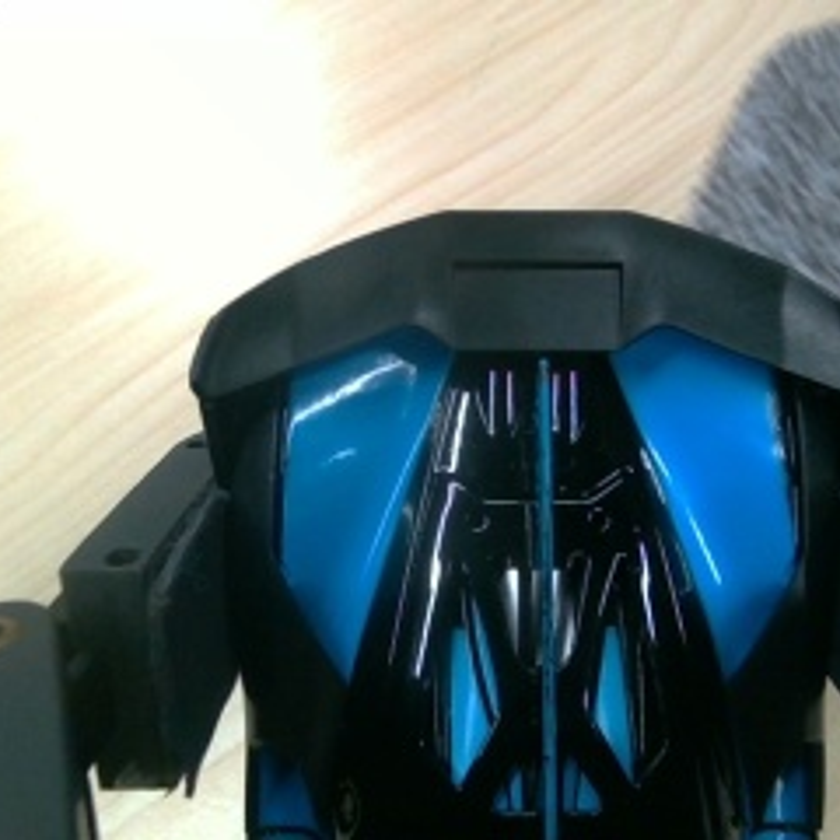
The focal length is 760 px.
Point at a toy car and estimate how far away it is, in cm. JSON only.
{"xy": [533, 334], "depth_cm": 7.2}
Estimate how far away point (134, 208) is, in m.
0.266
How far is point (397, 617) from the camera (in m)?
0.072
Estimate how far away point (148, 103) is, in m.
0.296
